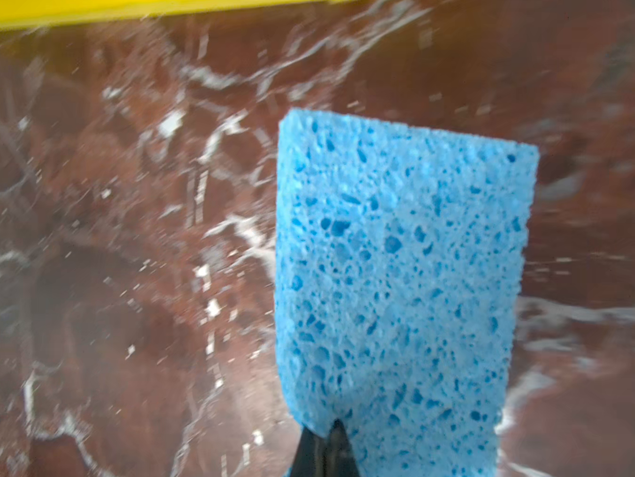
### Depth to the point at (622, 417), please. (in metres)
Roughly 0.132m.

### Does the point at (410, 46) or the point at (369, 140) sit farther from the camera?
My answer is the point at (410, 46).

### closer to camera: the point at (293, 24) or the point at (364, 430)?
The closer one is the point at (364, 430).

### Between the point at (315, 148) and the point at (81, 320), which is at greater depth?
the point at (81, 320)

